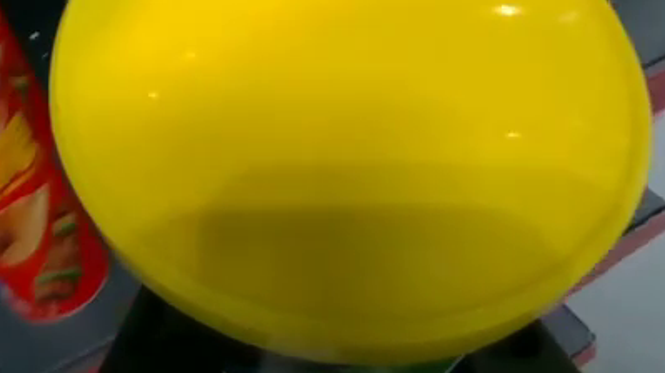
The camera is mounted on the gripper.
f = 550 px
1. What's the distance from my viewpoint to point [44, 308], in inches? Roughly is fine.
12
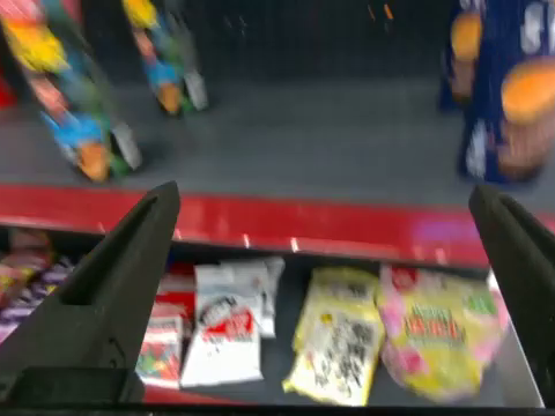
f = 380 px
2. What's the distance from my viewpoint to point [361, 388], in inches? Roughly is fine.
23
